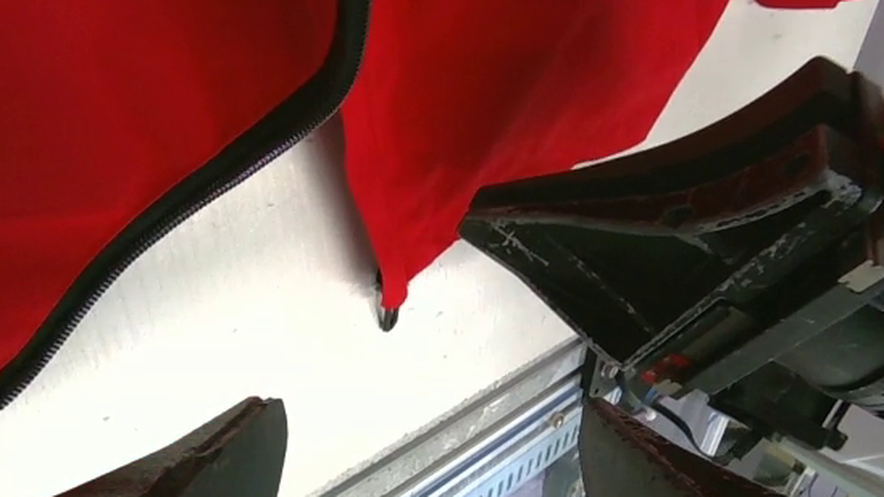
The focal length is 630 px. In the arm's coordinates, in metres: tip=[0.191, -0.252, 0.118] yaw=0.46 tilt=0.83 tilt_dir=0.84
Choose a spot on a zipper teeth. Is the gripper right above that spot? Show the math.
Zipper teeth: at (278, 147)
Where the gripper would land: (216, 264)
Gap right in the image ~ -0.006 m (measured in the arm's xy plane; from this camera angle, the point appears right of the landing spot)
Gap up in the image ~ 0.055 m
Image right, in the arm's axes = (cos(yaw), sin(yaw)) = (cos(0.46), sin(0.46)) = (0.896, 0.444)
Image up, in the arm's axes = (-sin(yaw), cos(yaw)) = (-0.444, 0.896)
Move = gap right * image right + gap up * image up = -0.006 * (0.896, 0.444) + 0.055 * (-0.444, 0.896) = (-0.030, 0.047) m
Target = tip + move = (0.191, -0.252) + (-0.030, 0.047) = (0.161, -0.205) m
Length of the move = sqrt((-0.030)**2 + 0.047**2) = 0.056 m
Lined up (within 0.02 m)? 0.056 >= 0.02, so no
